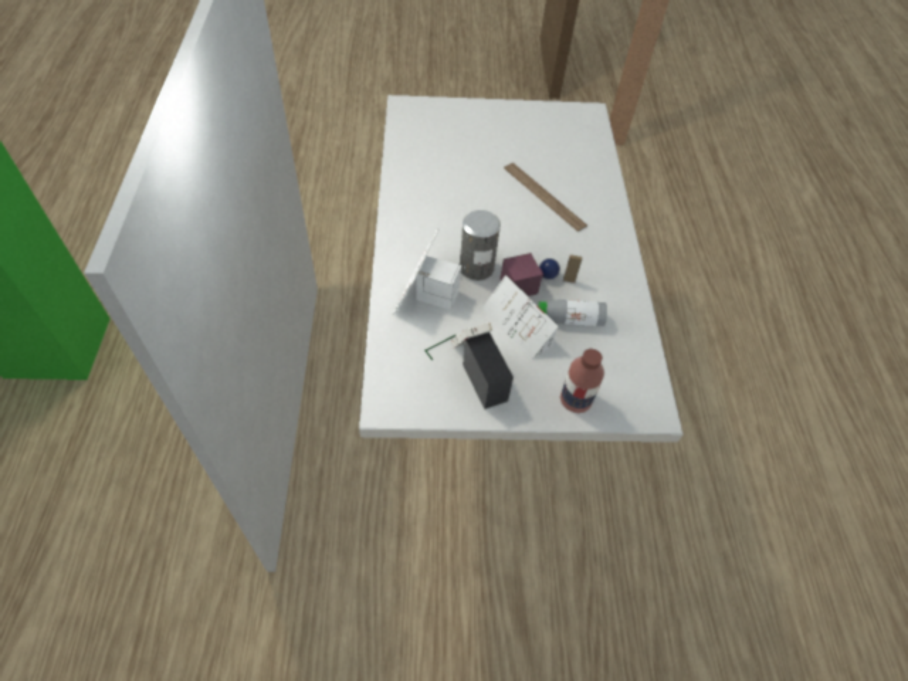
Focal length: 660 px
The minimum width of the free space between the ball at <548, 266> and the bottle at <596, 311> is 5.9 centimeters.
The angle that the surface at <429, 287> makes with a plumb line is 0°.
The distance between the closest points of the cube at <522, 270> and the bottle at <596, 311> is 3.4 centimeters.
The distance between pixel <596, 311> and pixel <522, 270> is 14.7 centimeters.
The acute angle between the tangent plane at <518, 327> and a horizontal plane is 51°.
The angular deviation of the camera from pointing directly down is 36°.
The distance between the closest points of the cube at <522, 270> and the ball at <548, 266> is 1.4 centimeters.
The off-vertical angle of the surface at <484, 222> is 90°.
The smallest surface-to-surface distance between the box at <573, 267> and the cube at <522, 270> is 5.6 centimeters.
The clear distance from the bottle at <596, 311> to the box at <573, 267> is 6.4 centimeters.
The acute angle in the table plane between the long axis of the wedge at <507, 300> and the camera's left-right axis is 53°.
